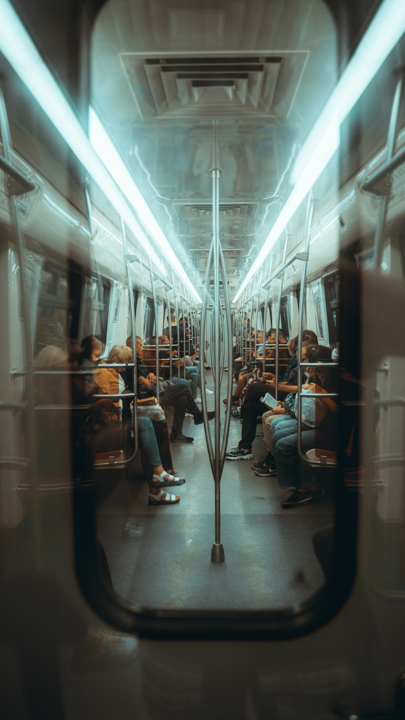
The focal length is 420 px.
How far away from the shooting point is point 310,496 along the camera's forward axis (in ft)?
9.82

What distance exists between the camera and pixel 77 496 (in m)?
2.07

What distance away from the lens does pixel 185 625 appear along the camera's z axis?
1.52m

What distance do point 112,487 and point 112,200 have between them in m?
2.12

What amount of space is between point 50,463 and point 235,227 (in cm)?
213

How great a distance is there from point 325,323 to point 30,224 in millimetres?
2562

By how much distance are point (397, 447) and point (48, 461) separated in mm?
1654

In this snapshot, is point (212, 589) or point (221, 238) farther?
point (221, 238)

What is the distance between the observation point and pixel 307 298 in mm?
3934

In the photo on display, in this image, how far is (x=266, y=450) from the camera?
4.36m

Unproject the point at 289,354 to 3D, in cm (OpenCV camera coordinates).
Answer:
(100, -7, 479)

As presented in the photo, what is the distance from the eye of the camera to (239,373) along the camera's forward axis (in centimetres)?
621

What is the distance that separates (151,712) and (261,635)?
422mm

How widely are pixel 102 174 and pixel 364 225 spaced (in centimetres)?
149

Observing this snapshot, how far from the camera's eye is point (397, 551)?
1566mm

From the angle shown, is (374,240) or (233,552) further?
(233,552)

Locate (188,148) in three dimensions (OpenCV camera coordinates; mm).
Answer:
(-73, -1106, 2180)

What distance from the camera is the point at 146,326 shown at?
5.57m

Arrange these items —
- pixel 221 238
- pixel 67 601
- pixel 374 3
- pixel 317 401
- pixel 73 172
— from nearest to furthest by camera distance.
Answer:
pixel 374 3 < pixel 67 601 < pixel 73 172 < pixel 317 401 < pixel 221 238

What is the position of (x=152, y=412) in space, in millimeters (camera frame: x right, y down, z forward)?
(-402, 420, 3328)

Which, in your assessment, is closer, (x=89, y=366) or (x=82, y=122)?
(x=82, y=122)

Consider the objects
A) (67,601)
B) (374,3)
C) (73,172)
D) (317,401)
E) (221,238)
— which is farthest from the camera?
(221,238)

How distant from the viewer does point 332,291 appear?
3.58 m
